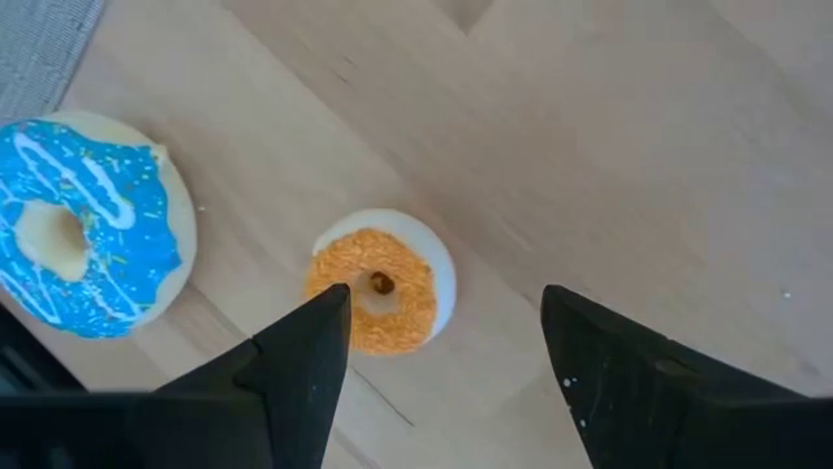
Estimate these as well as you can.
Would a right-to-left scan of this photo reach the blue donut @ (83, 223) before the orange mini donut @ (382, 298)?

no

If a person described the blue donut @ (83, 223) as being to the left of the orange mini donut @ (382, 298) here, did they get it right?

yes

